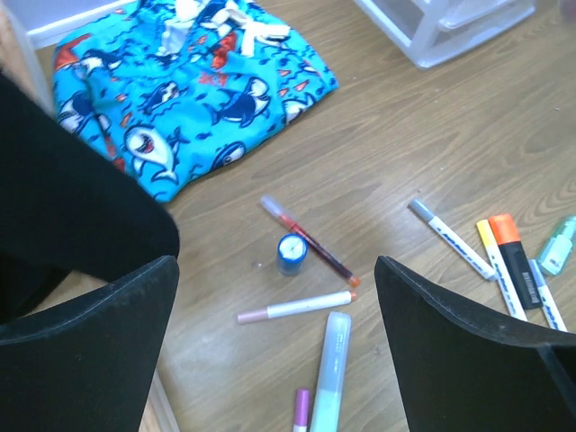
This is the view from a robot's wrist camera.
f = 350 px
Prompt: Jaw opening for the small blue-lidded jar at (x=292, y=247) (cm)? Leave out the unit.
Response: 2.6

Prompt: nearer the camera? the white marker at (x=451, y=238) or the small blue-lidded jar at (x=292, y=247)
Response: small blue-lidded jar

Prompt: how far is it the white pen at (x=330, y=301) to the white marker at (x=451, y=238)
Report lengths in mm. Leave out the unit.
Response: 155

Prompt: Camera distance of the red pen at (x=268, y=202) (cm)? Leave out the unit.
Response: 39.6

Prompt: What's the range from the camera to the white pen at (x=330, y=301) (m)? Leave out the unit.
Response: 0.361

